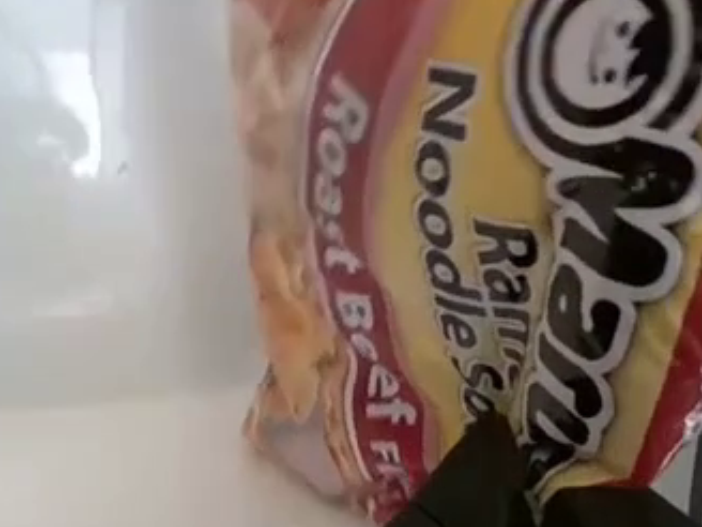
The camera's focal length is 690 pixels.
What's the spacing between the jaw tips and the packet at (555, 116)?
The fingertips are 5.4 centimetres from the packet at (555, 116).

